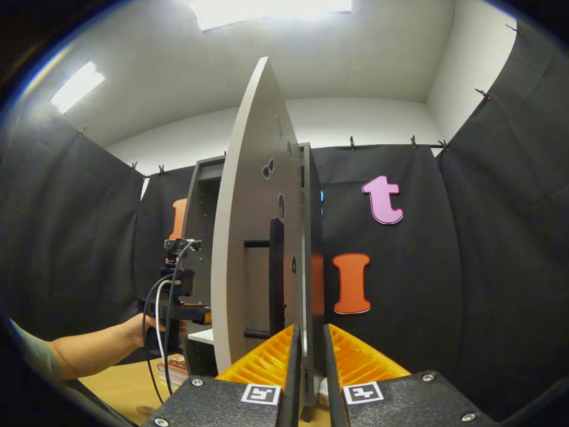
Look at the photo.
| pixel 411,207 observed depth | 76.5 cm |
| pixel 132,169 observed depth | 122.2 cm |
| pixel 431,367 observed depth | 49.1 cm |
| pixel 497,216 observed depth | 49.8 cm |
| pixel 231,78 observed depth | 171.9 cm |
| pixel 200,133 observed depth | 187.3 cm |
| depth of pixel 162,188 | 114.1 cm |
